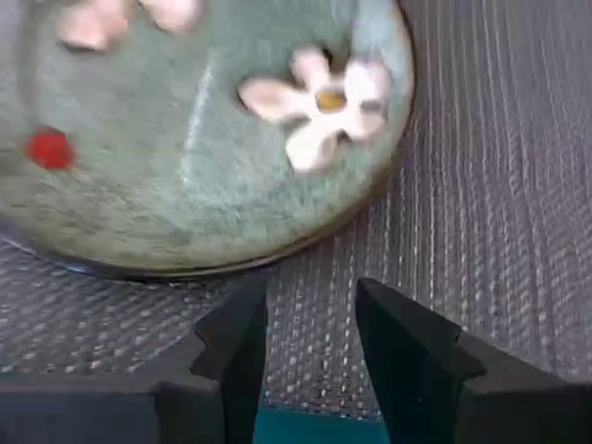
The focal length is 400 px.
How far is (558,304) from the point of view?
0.614 ft

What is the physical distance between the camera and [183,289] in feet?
0.51

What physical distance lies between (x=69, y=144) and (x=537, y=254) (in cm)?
21.3

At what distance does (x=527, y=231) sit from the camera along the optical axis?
0.20m

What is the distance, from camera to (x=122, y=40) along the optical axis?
17.5 cm

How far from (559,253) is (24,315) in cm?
23.5

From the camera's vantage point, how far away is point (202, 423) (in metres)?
0.05

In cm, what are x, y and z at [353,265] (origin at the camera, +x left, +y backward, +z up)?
(-2.4, -17.3, -1.9)

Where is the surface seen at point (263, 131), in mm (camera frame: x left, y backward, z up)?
(14, -169, 38)

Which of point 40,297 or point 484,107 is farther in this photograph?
point 484,107

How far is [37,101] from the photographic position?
0.507 ft

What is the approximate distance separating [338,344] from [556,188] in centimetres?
14.2

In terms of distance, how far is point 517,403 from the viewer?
48mm

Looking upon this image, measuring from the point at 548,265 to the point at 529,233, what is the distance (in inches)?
0.66

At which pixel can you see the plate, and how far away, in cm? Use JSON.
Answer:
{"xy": [162, 136], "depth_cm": 16.2}

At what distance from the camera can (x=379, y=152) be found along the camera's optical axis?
0.17m

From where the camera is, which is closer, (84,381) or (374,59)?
(84,381)

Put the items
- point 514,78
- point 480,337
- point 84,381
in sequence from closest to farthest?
point 84,381, point 480,337, point 514,78
